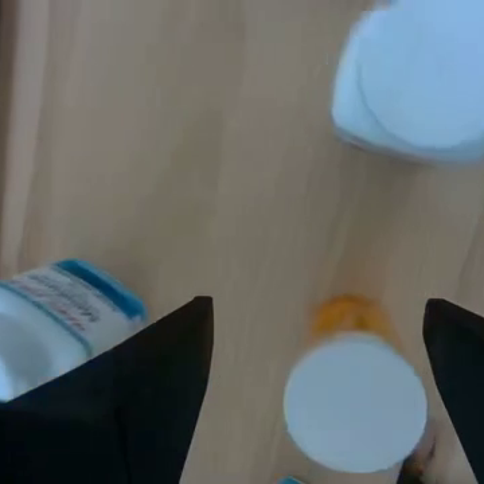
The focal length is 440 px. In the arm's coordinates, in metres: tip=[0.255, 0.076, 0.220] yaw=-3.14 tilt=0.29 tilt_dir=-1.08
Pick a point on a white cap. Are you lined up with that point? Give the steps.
White cap: at (355, 391)
Spot straight below the gripper: (338, 270)
Gap right in the image: about 0.008 m
Gap up in the image: about -0.027 m
Image right, in the arm's axes = (cos(yaw), sin(yaw)) = (cos(-3.14), sin(-3.14)) = (-1.000, -0.002)
Image up, in the arm's axes = (-sin(yaw), cos(yaw)) = (0.002, -1.000)
Move = gap right * image right + gap up * image up = 0.008 * (-1.000, -0.002) + (-0.027) * (0.002, -1.000) = (-0.008, 0.027) m
Target = tip + move = (0.255, 0.076) + (-0.008, 0.027) = (0.247, 0.103) m
Length of the move = sqrt((-0.008)^2 + 0.027^2) = 0.028 m
Lined up (within 0.02 m)? 0.028 >= 0.02, so no
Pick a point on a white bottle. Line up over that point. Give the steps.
White bottle: at (38, 320)
Spot straight below the gripper: (338, 270)
Gap right in the image: about -0.103 m
Gap up in the image: about -0.011 m
Image right, in the arm's axes = (cos(yaw), sin(yaw)) = (cos(-3.14), sin(-3.14)) = (-1.000, -0.002)
Image up, in the arm's axes = (-sin(yaw), cos(yaw)) = (0.002, -1.000)
Move = gap right * image right + gap up * image up = -0.103 * (-1.000, -0.002) + (-0.011) * (0.002, -1.000) = (0.103, 0.011) m
Target = tip + move = (0.255, 0.076) + (0.103, 0.011) = (0.358, 0.087) m
Length of the move = sqrt(0.103^2 + 0.011^2) = 0.104 m
Lined up before moving (within 0.02 m)? 0.104 >= 0.02, so no
